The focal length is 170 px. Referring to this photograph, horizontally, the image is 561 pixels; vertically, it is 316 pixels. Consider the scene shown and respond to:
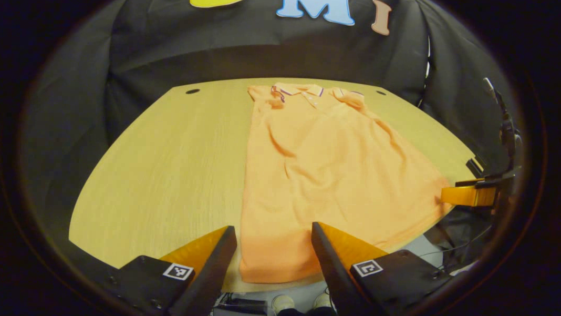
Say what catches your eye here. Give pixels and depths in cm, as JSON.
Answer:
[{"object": "orange polo shirt", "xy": [324, 171], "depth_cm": 24.8}, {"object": "wooden bench", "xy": [167, 171], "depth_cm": 23.0}]

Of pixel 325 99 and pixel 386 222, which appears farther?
pixel 325 99

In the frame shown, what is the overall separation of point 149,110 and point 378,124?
0.728 meters

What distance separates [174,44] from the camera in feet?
1.600

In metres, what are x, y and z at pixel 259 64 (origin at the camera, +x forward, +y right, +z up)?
(0.656, -0.090, 0.486)

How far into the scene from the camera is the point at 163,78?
0.595 metres

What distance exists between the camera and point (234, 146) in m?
0.292

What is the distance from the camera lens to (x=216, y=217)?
0.180 m

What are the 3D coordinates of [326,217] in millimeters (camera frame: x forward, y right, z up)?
(188, 57, -82)

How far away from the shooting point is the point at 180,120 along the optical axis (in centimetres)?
37.0

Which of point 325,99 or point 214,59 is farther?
point 214,59

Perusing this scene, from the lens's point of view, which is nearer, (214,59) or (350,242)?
(350,242)

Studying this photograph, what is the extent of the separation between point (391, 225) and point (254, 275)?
0.182 metres

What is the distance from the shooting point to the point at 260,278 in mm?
125

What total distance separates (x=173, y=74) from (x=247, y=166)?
75.0 cm

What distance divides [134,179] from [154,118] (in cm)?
28.4

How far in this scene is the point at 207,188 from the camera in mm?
214

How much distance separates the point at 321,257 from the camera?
4.14 inches
